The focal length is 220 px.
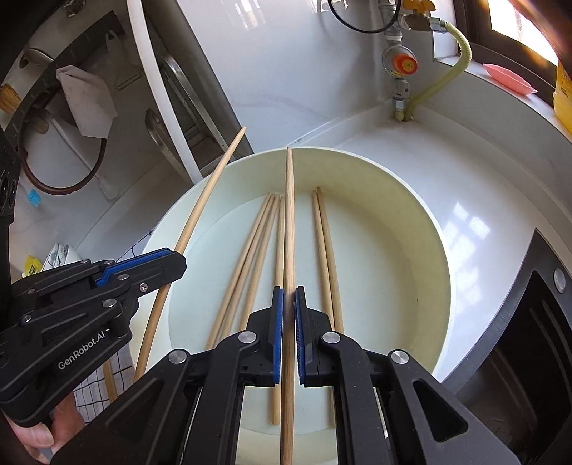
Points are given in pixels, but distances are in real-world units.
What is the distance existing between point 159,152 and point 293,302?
479 millimetres

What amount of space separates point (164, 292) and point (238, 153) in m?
0.23

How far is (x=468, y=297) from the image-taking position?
16.2cm

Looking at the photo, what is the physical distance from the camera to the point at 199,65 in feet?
0.57

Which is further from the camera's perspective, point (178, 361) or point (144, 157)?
point (144, 157)

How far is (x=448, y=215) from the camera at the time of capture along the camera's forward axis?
0.21 metres

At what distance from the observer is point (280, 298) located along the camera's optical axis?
0.11m

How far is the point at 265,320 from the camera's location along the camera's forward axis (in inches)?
3.69

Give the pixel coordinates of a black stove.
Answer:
(529, 322)

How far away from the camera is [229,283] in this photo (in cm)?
21.6

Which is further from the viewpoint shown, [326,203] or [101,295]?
[326,203]

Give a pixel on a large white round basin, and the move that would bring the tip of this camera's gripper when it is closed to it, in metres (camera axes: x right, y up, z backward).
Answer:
[422,222], offset (0.102, 0.053, -0.016)

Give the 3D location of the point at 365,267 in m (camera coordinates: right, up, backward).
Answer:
(0.071, -0.021, -0.189)

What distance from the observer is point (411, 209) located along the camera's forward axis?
0.510ft

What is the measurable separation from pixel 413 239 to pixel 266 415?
0.632ft

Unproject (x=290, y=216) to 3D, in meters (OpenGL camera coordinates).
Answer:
(0.002, 0.019, -0.152)

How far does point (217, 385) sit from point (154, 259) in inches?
3.59

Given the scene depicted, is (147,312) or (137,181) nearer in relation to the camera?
(147,312)

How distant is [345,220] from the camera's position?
21.9 centimetres
